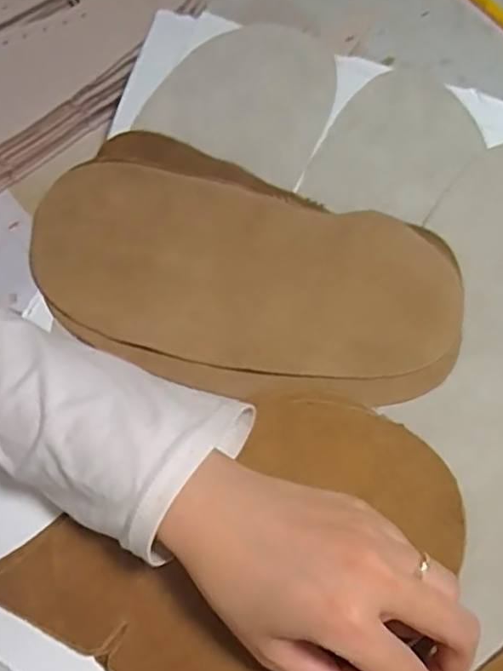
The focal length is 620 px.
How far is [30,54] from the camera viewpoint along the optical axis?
1.393 feet

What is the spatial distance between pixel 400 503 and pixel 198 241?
0.19 meters

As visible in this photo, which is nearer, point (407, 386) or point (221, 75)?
point (407, 386)

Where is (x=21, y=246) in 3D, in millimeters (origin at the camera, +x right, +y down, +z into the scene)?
(-142, -54, 395)

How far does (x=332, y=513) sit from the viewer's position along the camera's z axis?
24.8 cm

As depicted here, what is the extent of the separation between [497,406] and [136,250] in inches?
8.65

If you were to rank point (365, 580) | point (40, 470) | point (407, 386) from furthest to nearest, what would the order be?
point (407, 386) → point (40, 470) → point (365, 580)

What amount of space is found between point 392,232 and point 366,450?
0.394 feet

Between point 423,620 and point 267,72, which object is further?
point 267,72

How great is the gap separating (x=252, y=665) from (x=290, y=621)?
62 millimetres

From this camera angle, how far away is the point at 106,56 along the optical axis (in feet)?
1.38

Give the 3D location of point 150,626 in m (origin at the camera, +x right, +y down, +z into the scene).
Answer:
(-0.048, 0.137, 0.284)

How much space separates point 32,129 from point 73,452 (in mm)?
233

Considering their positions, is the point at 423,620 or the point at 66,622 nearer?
the point at 423,620

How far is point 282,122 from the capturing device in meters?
0.38

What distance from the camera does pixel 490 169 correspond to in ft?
1.21

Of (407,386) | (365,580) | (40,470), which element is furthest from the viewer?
(407,386)

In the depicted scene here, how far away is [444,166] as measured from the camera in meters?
0.37

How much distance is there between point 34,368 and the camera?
0.29 m

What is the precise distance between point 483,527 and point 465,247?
6.14 inches

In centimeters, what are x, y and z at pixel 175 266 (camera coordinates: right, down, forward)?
(-4.3, -3.9, 36.5)

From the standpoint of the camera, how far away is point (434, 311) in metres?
0.33

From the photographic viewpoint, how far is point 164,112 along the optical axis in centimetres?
39.7
